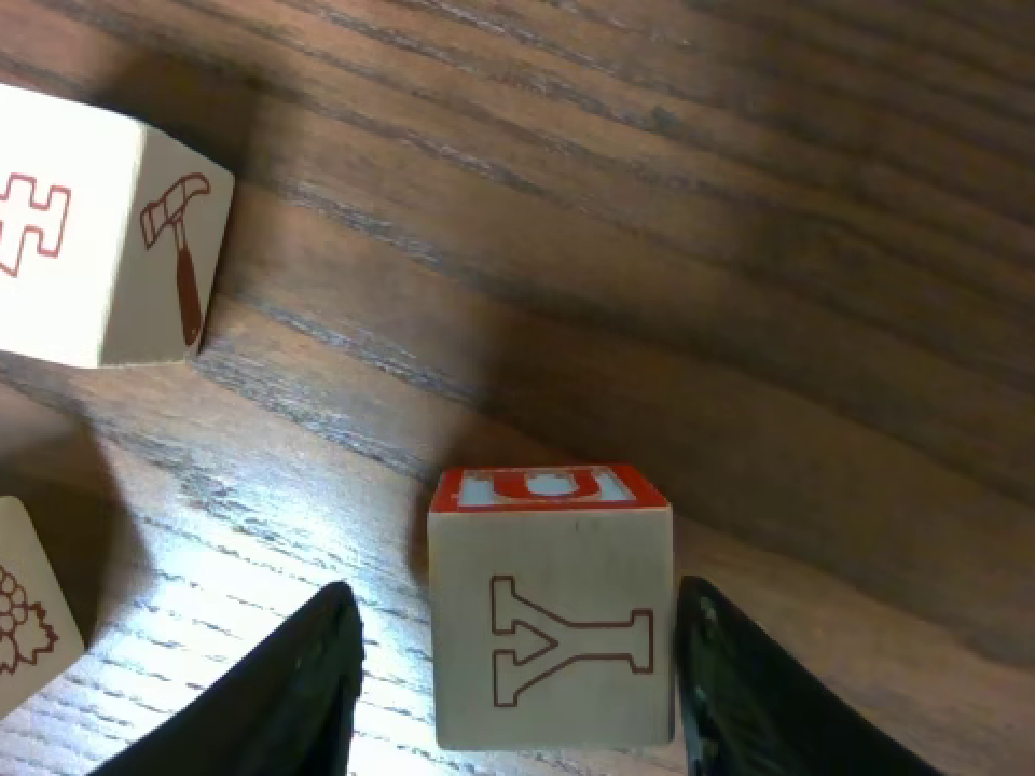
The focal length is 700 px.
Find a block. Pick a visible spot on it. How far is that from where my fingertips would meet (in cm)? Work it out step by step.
Where the fingertips would meet: at (503, 641), depth ≈ 9.5 cm
Block: at (48, 236), depth ≈ 8.0 cm
Forward = object depth − fingertip depth = 8.0 − 9.5 = -1.5 cm
Right of the fingertips ≈ -5.2 cm
Down from the fingertips ≈ -5.2 cm
Straight-line distance = √(forward² + right² + down²) = √((-1.5)² + (-5.2)² + (-5.2)²) = 7.5 cm
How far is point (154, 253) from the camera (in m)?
0.090
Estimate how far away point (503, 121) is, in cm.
10.9
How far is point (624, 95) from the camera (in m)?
0.108
